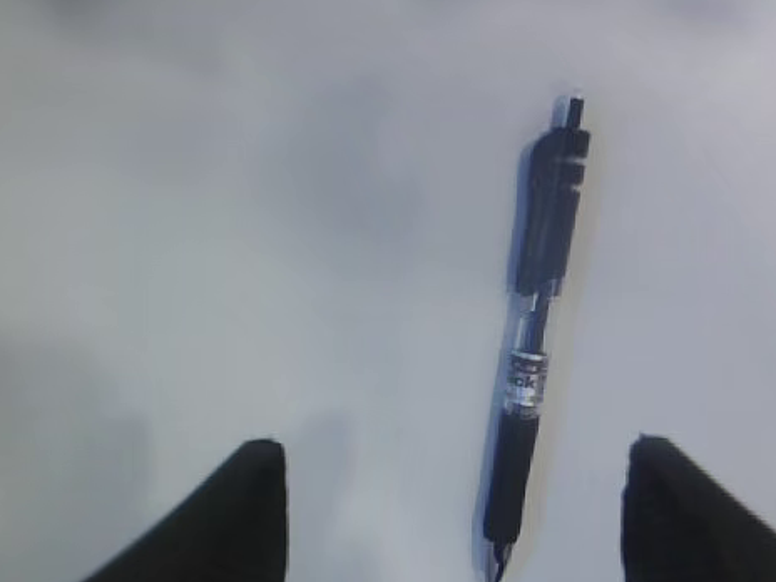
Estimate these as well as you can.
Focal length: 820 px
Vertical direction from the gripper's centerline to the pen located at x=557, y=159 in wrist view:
up
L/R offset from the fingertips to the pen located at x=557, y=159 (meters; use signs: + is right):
0.030
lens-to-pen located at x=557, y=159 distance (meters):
0.231
